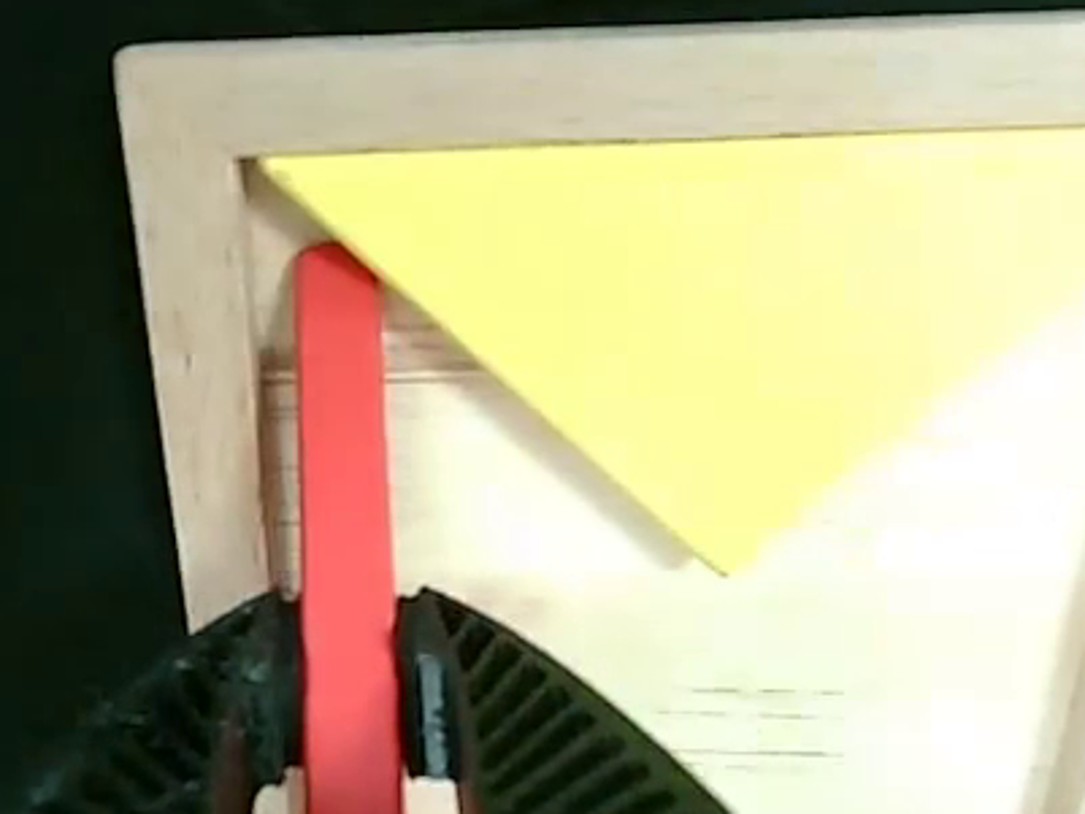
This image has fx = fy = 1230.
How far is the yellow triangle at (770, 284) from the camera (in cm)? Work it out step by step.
True span: about 4.5 cm
Opposite edges: (764, 140), (781, 532)
Apparent span = sqrt((781 - 764)^2 + (532 - 140)^2) = 392 px
Depth = focal length * true span / apparent span = 1230 * 4.5 / 392 = 14.1 cm
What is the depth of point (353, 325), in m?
0.133
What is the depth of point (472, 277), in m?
0.129
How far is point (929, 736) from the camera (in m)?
0.167
